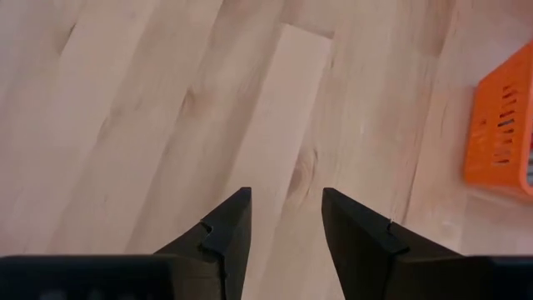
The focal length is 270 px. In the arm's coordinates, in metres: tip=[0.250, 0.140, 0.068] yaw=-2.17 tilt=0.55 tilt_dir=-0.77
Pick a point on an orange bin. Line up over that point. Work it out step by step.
Orange bin: at (498, 159)
Going straight down, the gripper lands at: (267, 200)
Offset right in the picture ≈ 0.149 m
Offset up in the picture ≈ 0.025 m
Picture right, in the arm's axes = (cos(yaw), sin(yaw)) = (cos(-2.17), sin(-2.17)) = (-0.564, -0.826)
Picture up, in the arm's axes = (-sin(yaw), cos(yaw)) = (0.826, -0.564)
Move = offset right * picture right + offset up * picture up = 0.149 * (-0.564, -0.826) + 0.025 * (0.826, -0.564) = (-0.063, -0.137) m
Target = tip + move = (0.250, 0.140) + (-0.063, -0.137) = (0.187, 0.003) m
Length of the move = sqrt((-0.063)^2 + (-0.137)^2) = 0.151 m
Lined up before the move (within 0.02 m)? 0.151 >= 0.02, so no
